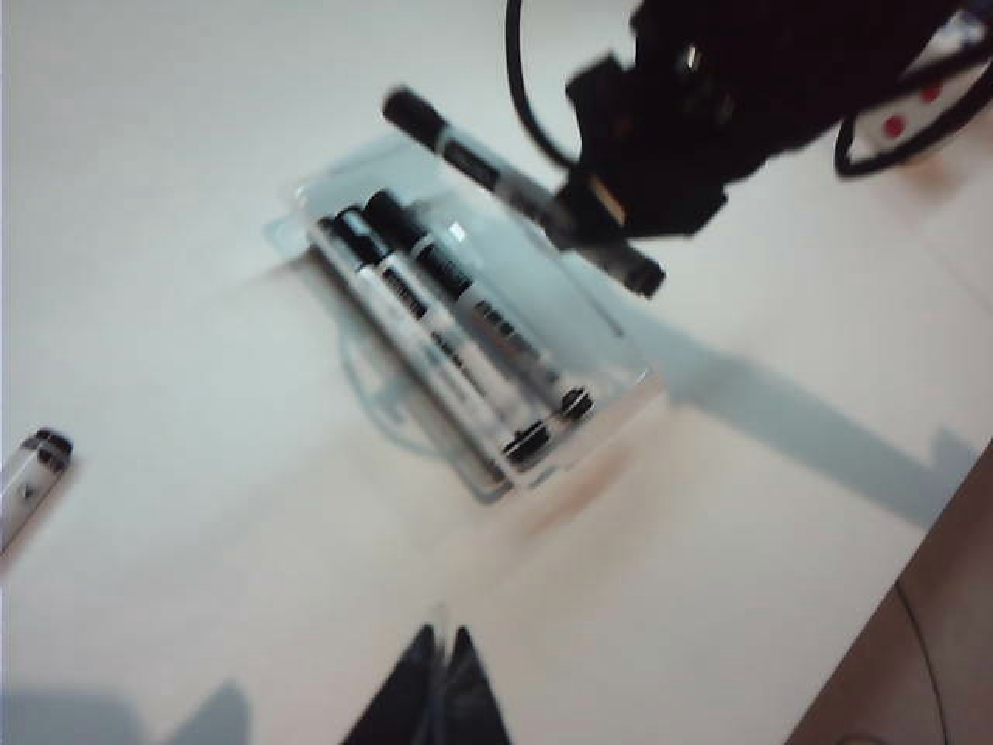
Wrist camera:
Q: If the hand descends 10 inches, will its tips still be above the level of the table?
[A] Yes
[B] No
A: B
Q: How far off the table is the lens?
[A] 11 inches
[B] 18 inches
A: A
